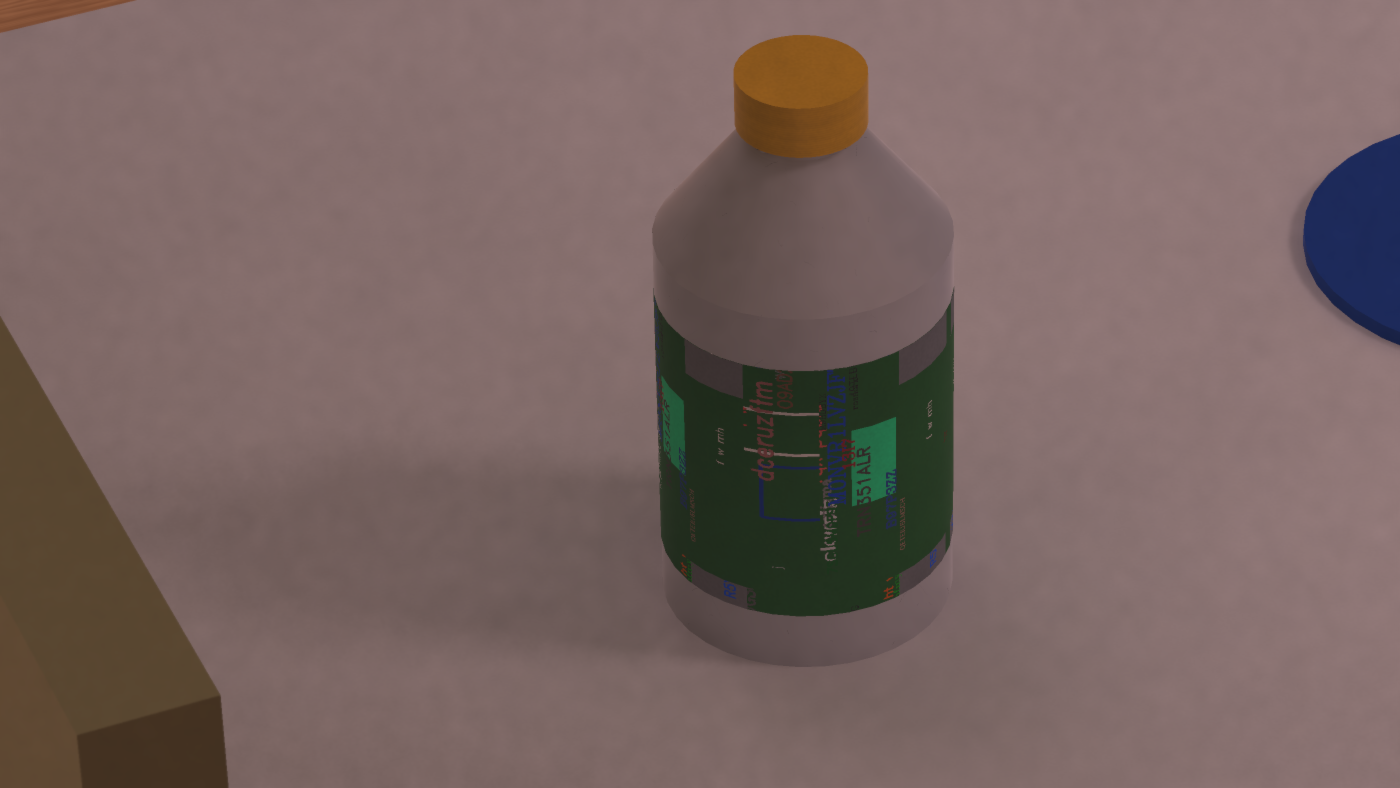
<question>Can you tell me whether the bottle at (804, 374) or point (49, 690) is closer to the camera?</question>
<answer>point (49, 690)</answer>
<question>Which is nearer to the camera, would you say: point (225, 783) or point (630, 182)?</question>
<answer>Point (225, 783) is in front.</answer>
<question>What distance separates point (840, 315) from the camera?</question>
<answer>It's 1.33m away.</answer>
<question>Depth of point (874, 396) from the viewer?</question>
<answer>Depth: 1.35m.</answer>
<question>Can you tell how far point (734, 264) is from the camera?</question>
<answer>Point (734, 264) sits about 1.34m away.</answer>
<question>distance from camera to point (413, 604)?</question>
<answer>1.41m, roughly.</answer>
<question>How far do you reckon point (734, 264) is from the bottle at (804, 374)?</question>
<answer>Roughly 0.03m in a straight line.</answer>
